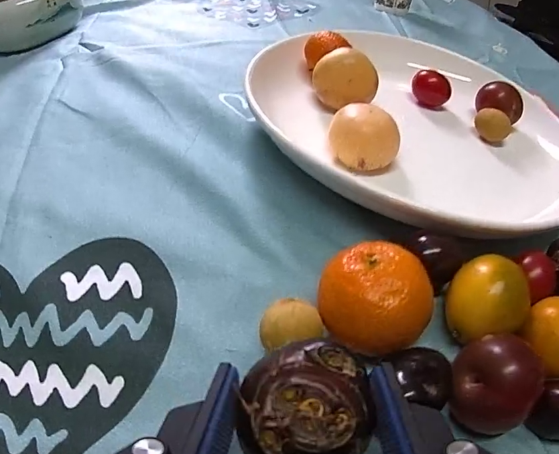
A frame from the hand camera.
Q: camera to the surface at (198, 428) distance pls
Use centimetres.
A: 8.5 centimetres
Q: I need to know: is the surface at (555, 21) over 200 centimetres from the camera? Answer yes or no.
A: no
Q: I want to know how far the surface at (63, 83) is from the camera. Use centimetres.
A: 32.1 centimetres
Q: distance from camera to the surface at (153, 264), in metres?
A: 0.189 metres
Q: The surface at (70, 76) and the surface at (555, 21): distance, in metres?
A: 1.379 metres
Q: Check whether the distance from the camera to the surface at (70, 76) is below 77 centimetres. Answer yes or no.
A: yes
